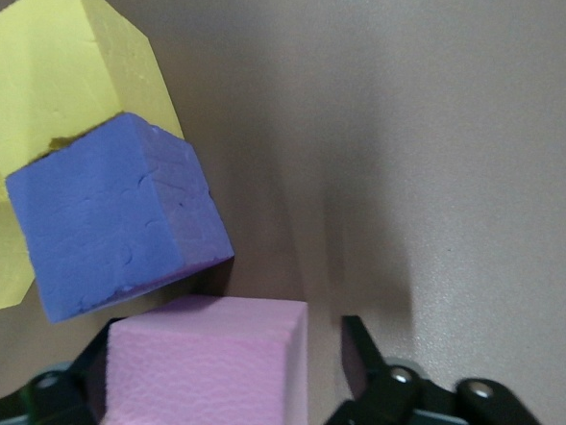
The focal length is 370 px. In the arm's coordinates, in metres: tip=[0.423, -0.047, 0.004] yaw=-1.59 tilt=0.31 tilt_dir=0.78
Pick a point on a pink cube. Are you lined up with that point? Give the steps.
Pink cube: at (205, 361)
Spot straight below the gripper: (236, 331)
Offset right in the picture: about 0.004 m
Offset up in the picture: about 0.004 m
Picture right, in the arm's axes = (cos(yaw), sin(yaw)) = (cos(-1.59), sin(-1.59)) = (-0.019, -1.000)
Picture up, in the arm's axes = (-sin(yaw), cos(yaw)) = (1.000, -0.019)
Move = offset right * picture right + offset up * picture up = 0.004 * (-0.019, -1.000) + 0.004 * (1.000, -0.019) = (0.004, -0.004) m
New position = tip + move = (0.423, -0.047) + (0.004, -0.004) = (0.427, -0.051) m
Distance to move = sqrt(0.004^2 + (-0.004)^2) = 0.006 m
Lined up (within 0.02 m)? 0.006 < 0.02, so yes
